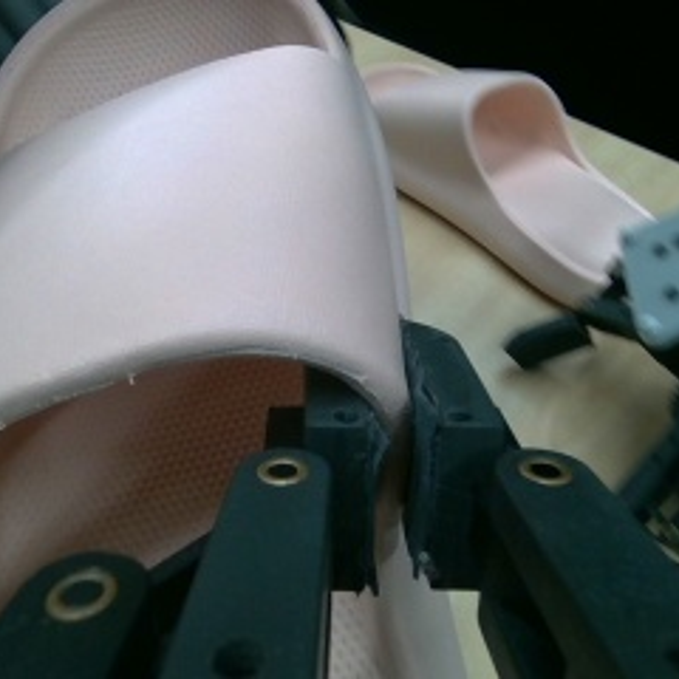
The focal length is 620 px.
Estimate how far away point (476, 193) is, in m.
0.39
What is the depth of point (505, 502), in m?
0.07
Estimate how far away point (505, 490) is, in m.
0.07
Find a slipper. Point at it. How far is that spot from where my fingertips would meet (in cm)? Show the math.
Where the fingertips would meet: pixel (363, 380), depth ≈ 11.4 cm
Slipper: pixel (488, 162), depth ≈ 40.3 cm
Forward = object depth - fingertip depth = 40.3 - 11.4 = 28.9 cm
Right of the fingertips ≈ 10.6 cm
Down from the fingertips ≈ -12.4 cm
Straight-line distance = √(forward² + right² + down²) = √(28.9² + 10.6² + (-12.4)²) = 33.2 cm
